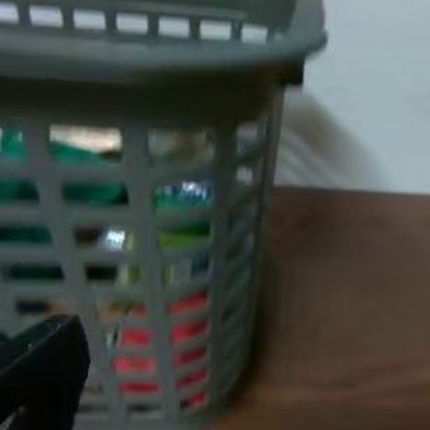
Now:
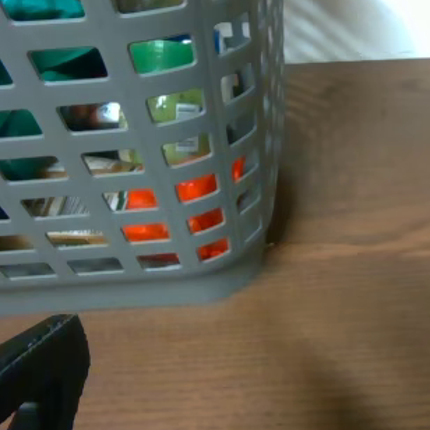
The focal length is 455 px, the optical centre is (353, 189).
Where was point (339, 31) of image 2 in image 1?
[319, 163]
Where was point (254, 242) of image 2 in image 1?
[229, 390]
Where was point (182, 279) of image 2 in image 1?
[159, 422]
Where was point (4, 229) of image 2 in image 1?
hidden
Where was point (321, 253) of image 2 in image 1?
[285, 396]
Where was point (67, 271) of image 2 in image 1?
hidden
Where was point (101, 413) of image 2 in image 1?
out of view
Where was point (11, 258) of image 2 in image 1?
hidden
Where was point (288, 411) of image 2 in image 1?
out of view
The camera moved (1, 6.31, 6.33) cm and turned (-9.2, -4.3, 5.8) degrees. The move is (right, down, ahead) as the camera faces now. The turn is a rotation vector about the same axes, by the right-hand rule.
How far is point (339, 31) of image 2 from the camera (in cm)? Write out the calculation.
In image 1: (319, 163)
Lens distortion: small
With the camera's turn undone = (319, 163) rotated by (9.2, 4.3, -5.8) degrees = (347, 91)
Disparity in y = 91 − 31 = 60 px
Pixels from centre = 91 − 189 = -98 px
Depth = (focal length × move down − pixels from centre × move ahead) / disparity = (455 × 6.31 − (-98) × 6.33) / 60 = (2871.05 − (-620.34)) / 60 = 3491.39 / 60 = 58.2 cm
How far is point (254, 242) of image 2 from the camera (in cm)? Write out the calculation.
In image 1: (229, 390)
Lens distortion: small
With the camera's turn undone = (229, 390) rotated by (9.2, 4.3, -5.8) degrees = (287, 314)
Disparity in y = 314 − 242 = 72 px
Pixels from centre = 314 − 189 = 125 px
Depth = (focal length × move down − pixels from centre × move ahead) / disparity = (455 × 6.31 − 125 × 6.33) / 72 = (2871.05 − 791.25) / 72 = 2079.8 / 72 = 28.9 cm
